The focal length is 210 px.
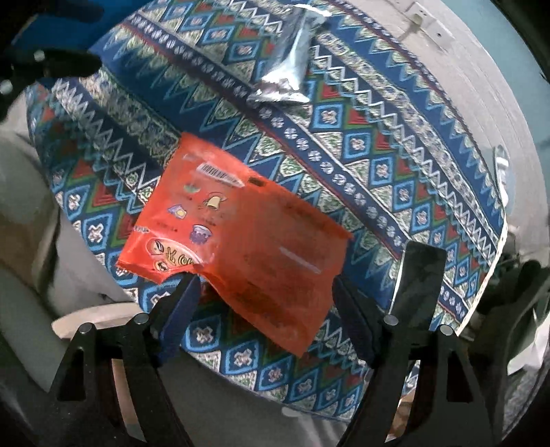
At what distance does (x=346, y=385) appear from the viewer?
166mm

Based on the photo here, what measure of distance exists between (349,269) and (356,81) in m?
0.186

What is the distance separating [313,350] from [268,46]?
291 millimetres

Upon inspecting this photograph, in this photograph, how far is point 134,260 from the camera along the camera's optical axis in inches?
5.30

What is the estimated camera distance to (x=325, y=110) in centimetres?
16.7

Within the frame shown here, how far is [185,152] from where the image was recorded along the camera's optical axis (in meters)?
0.150

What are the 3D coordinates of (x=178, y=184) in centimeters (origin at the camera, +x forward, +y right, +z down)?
(14.7, -6.5, -2.8)

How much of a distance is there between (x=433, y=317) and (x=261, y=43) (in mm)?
365

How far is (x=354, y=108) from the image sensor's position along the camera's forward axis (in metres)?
0.169

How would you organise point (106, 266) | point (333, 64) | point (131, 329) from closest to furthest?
point (131, 329)
point (106, 266)
point (333, 64)

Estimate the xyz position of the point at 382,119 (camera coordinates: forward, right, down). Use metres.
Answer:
(0.172, 0.117, -0.104)

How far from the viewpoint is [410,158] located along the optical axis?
0.575ft

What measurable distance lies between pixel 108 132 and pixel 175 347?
177mm

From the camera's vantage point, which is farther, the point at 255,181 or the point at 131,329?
the point at 255,181

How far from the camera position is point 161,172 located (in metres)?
0.146

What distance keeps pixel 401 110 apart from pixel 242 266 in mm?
224

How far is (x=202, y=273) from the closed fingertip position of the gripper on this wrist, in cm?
4.7

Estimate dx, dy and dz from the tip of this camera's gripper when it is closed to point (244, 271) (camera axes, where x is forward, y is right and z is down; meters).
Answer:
(0.018, -0.016, -0.002)

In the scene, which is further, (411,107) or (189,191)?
(411,107)

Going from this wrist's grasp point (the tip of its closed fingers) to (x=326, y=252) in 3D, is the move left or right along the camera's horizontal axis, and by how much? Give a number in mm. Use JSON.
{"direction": "right", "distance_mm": 46}

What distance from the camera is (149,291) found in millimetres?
144

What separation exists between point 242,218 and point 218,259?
0.111 feet

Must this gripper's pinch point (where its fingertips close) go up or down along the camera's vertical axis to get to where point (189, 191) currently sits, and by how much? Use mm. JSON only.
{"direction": "up", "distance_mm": 59}

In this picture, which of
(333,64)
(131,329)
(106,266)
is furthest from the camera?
(333,64)

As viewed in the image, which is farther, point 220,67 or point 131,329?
point 220,67

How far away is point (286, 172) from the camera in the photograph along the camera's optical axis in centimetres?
16.2

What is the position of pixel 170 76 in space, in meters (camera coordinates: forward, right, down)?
(0.146, -0.088, -0.134)
